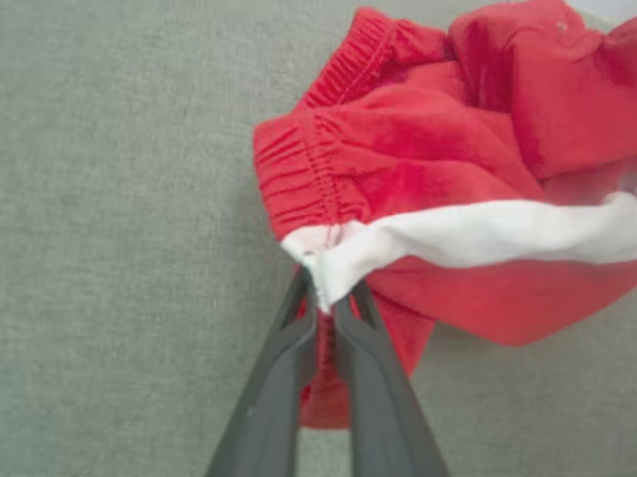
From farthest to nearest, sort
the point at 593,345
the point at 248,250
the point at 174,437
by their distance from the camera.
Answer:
the point at 593,345, the point at 248,250, the point at 174,437

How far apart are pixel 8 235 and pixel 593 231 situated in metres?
0.202

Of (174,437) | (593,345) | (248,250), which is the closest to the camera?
(174,437)

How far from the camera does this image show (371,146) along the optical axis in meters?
0.131

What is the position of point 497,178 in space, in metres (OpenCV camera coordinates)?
(0.065, -0.022, 0.138)

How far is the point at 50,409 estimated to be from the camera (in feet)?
0.383

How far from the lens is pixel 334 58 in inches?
6.60

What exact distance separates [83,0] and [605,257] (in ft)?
0.839

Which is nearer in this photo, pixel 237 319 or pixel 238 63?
pixel 237 319

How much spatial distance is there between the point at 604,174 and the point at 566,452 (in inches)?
5.02

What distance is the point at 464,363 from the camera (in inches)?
6.31

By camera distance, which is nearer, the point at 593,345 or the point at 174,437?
the point at 174,437

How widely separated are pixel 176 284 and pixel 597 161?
0.172 meters

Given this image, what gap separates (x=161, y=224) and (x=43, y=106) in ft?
0.229

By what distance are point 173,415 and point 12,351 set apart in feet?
0.183

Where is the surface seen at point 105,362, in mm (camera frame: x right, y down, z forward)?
(-72, 42, 124)

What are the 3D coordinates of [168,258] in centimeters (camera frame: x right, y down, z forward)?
(-5.5, 0.7, 13.8)

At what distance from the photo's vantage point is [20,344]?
4.67 inches

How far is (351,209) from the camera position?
0.396ft

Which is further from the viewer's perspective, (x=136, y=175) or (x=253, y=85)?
(x=253, y=85)

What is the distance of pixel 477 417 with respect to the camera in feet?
0.510

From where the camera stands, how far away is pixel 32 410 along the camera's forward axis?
4.54 inches

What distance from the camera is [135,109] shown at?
0.527 feet
